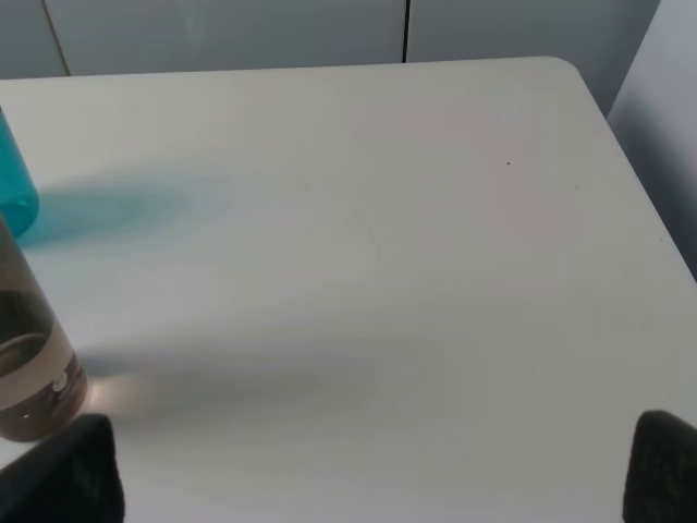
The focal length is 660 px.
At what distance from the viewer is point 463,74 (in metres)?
0.676

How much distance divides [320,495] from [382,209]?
240mm

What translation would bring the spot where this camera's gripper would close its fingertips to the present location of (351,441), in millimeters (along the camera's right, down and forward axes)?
(-2, 78, 280)

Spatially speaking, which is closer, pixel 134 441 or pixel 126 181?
pixel 134 441

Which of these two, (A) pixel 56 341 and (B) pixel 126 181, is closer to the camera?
(A) pixel 56 341

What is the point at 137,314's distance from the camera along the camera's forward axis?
45.8 centimetres

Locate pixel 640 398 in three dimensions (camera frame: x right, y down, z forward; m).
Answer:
(0.185, 0.086, 0.428)

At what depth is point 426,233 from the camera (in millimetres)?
519

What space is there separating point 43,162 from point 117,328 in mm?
201

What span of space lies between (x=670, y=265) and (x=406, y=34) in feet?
1.391

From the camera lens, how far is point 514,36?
78.8 centimetres

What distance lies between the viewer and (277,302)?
0.468m

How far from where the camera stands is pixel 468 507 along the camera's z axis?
0.377m

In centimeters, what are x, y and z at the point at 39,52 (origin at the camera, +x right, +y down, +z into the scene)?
(-36.0, -24.3, 77.5)

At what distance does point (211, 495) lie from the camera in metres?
0.376

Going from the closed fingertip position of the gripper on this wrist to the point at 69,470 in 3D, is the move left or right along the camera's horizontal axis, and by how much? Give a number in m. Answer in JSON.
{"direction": "left", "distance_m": 0.048}

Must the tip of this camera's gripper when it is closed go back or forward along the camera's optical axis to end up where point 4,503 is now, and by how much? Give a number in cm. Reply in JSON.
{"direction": "back", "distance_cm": 2.9}

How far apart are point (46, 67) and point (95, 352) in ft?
1.628

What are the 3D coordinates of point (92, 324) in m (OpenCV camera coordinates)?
(-0.175, 0.041, 0.452)

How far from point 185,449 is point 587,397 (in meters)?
0.251

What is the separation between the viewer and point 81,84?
25.35 inches

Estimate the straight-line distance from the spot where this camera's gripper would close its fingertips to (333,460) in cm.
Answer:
28.5

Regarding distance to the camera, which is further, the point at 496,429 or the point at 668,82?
the point at 668,82

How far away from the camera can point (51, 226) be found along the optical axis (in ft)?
1.686

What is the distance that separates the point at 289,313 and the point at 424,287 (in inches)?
3.94
